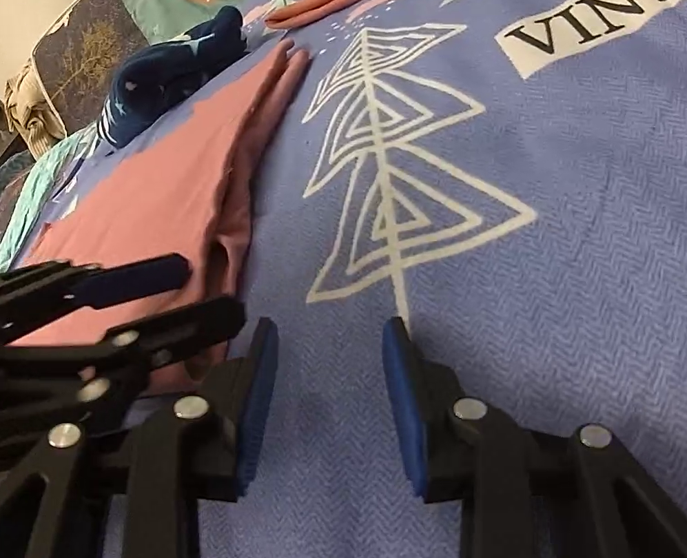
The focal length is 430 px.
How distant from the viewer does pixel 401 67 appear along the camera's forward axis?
7.73 inches

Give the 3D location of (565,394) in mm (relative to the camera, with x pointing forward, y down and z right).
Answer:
(91, 30, 54)

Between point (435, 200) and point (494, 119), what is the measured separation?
4.1cm

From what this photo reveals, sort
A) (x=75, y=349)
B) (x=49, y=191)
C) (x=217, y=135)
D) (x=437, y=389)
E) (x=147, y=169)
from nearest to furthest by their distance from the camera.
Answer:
(x=437, y=389)
(x=75, y=349)
(x=217, y=135)
(x=147, y=169)
(x=49, y=191)

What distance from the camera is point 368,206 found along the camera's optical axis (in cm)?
16.3

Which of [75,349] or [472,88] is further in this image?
[472,88]

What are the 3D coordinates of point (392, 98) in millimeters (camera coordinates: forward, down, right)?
(188, -85, 24)

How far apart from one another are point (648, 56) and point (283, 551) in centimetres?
20.4

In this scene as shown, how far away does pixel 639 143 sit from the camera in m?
0.104

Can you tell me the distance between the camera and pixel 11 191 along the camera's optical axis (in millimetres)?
917

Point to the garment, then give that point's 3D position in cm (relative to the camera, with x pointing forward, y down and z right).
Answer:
(162, 191), at (27.8, -6.0, -12.9)

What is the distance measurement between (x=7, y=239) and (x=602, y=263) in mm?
1090

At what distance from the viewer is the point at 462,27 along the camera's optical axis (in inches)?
7.00

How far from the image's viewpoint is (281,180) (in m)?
0.214

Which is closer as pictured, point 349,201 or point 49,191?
point 349,201

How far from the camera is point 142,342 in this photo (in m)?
0.134

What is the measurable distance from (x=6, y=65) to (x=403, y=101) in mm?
2072

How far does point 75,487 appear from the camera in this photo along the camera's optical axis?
5.5 cm
